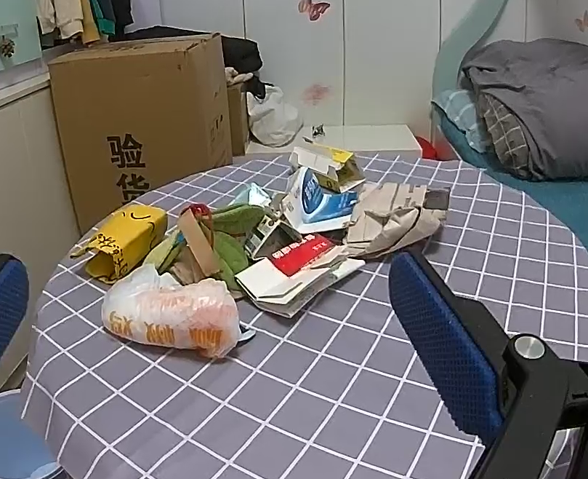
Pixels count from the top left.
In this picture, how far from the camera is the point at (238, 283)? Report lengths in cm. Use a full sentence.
As far as I can tell, the point at (238, 283) is 39.4cm from the camera.
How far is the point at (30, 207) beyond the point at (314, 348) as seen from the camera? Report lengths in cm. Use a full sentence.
From the viewpoint, the point at (30, 207) is farther than the point at (314, 348) by approximately 72.8cm.
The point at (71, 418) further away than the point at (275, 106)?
no
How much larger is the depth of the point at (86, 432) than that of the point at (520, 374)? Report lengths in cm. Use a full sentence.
The point at (86, 432) sits deeper in the scene than the point at (520, 374), by 18.7cm.
